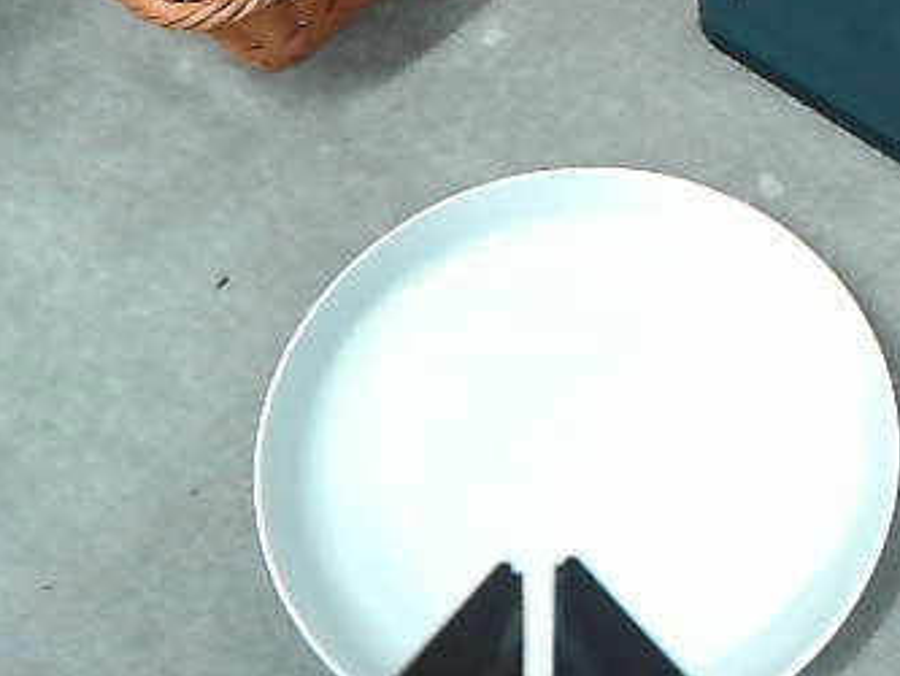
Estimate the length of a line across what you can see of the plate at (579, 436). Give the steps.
Actual span ≈ 18.5 cm
Edge pixels: (259, 529), (892, 388)
Apparent span = √((892 − 259)² + (529 − 388)²) = 649 px
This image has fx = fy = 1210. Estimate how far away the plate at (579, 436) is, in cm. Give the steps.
Depth = focal length × actual span ÷ apparent span = 1210 × 18.5 ÷ 649 = 34.5 cm
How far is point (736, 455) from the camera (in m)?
0.35
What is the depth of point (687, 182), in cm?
38.9
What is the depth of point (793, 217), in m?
0.40
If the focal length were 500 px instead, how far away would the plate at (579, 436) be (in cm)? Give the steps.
Depth = focal length × actual span ÷ apparent span = 500 × 18.5 ÷ 649 = 14.3 cm
